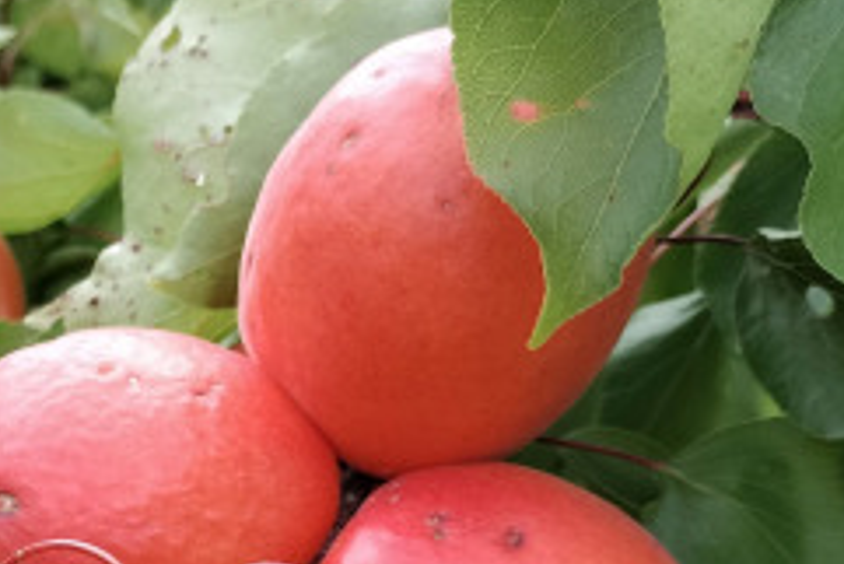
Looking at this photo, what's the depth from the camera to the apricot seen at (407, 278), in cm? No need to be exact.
36 cm or so.
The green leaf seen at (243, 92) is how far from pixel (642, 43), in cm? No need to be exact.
Estimated: 11 cm.
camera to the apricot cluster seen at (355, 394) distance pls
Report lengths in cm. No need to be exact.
It's about 37 cm away.
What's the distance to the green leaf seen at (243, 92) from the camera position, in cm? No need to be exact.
44 cm.
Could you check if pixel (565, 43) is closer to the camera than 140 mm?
no
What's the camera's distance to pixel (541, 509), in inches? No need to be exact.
Roughly 14 in from the viewpoint.
